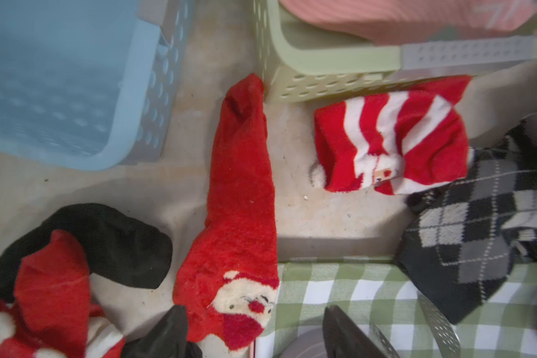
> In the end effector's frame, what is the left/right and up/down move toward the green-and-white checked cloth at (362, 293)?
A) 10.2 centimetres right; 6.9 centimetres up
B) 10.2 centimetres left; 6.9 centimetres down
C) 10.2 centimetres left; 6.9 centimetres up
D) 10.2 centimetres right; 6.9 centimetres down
D) 10.2 centimetres right; 6.9 centimetres down
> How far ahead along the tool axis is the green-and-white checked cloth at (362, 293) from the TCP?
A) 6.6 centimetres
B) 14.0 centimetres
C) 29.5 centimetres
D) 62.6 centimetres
A) 6.6 centimetres
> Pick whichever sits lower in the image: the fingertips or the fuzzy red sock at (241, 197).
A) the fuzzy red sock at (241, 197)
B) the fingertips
B) the fingertips
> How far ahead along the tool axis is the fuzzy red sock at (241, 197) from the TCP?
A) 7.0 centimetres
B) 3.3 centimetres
A) 7.0 centimetres
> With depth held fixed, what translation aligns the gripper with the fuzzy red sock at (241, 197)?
0.6 centimetres left; 1.9 centimetres up
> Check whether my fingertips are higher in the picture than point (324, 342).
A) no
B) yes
B) yes
